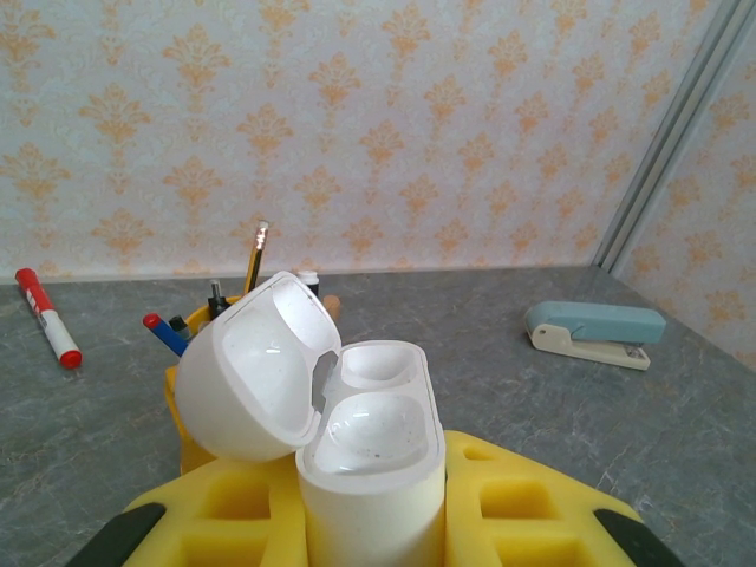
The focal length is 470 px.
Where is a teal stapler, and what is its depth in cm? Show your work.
Pixel: (592, 331)
Edges: (525, 316), (656, 342)
Size in pixels = sqrt((656 - 525)**2 + (342 - 316)**2) = 134 px
Physical size ~ 15.1 cm
Depth = focal length * physical size / size in pixels = 470 * 15.1 / 134 = 53.0 cm
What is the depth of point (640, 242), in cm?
80.1
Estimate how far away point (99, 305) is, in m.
0.45
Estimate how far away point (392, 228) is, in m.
0.64
